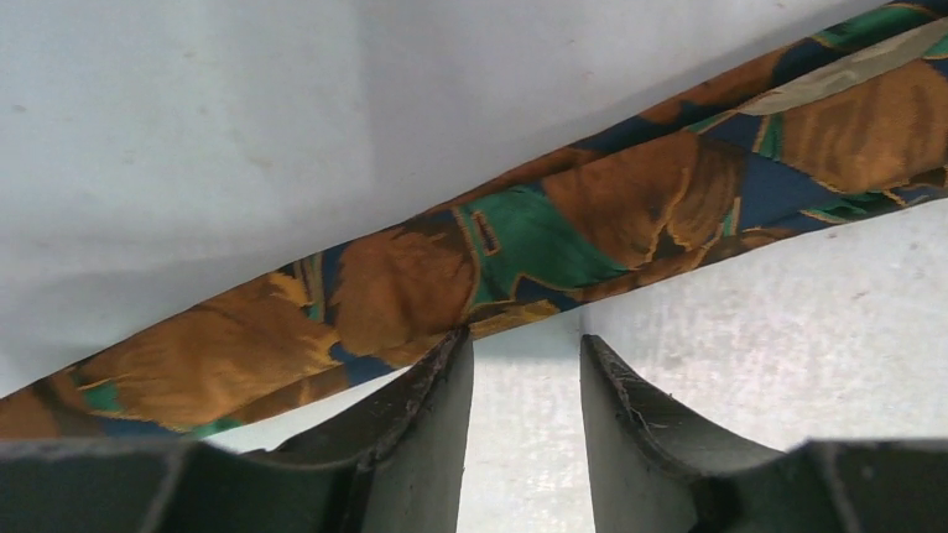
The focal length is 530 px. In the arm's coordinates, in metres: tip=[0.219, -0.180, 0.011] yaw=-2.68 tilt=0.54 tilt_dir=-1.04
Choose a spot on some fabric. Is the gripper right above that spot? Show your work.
Fabric: pixel (884, 116)
Where the gripper would land: (520, 338)
Gap right in the picture ≈ 0.079 m
Gap up in the picture ≈ 0.063 m
Picture right, in the arm's axes = (cos(yaw), sin(yaw)) = (cos(-2.68), sin(-2.68)) = (-0.895, -0.445)
Picture up, in the arm's axes = (-sin(yaw), cos(yaw)) = (0.445, -0.895)
Move = gap right × picture right + gap up × picture up = 0.079 × (-0.895, -0.445) + 0.063 × (0.445, -0.895) = (-0.043, -0.092) m
New position = tip + move = (0.219, -0.180) + (-0.043, -0.092) = (0.176, -0.272) m
Length of the move = √((-0.043)² + (-0.092)²) = 0.102 m
Lined up (within 0.02 m)? 0.102 ≥ 0.02, so no
